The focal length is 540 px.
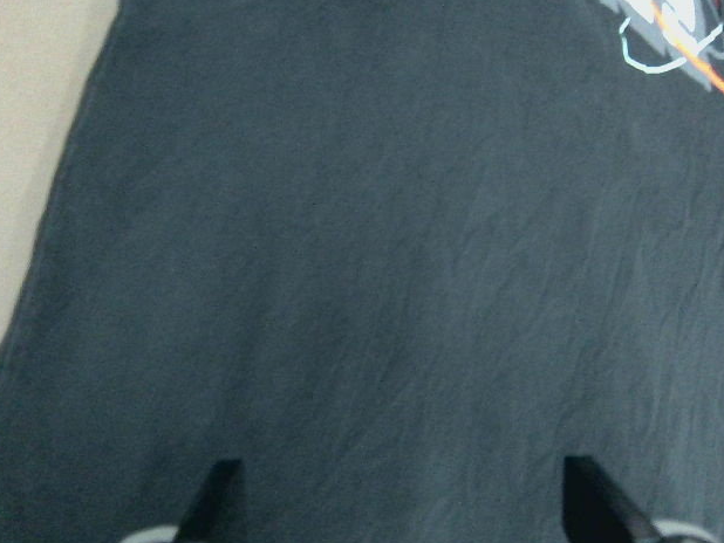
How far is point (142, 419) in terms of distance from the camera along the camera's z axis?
193mm

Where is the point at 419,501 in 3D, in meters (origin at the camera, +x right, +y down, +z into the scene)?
(0.026, 0.101, 0.240)

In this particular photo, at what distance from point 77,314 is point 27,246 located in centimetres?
3.0

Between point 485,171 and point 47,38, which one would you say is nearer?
point 47,38

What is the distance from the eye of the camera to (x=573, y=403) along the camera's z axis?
0.977 feet

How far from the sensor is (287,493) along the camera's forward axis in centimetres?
21.3

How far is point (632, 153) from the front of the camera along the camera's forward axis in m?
0.369

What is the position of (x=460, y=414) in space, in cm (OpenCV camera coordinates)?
(4.7, 6.8, 26.0)

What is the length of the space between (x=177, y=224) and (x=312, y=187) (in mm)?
63

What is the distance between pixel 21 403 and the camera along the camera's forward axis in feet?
0.582

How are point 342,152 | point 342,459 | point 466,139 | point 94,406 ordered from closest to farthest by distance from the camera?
point 94,406
point 342,459
point 342,152
point 466,139

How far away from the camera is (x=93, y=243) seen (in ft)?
0.648

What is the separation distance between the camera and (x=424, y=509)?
240 millimetres

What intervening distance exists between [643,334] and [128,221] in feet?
0.985

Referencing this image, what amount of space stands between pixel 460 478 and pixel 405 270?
0.100 meters

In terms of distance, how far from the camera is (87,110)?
20.4 centimetres

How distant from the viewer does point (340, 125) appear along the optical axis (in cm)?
26.1

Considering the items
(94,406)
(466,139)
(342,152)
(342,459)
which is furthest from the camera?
(466,139)

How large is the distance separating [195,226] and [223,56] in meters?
0.080

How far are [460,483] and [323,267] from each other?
0.119 m

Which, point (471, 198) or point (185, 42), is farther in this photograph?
point (471, 198)

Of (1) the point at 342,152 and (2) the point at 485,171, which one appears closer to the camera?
(1) the point at 342,152

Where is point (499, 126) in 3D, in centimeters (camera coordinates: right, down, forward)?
(7.9, -8.3, 31.4)
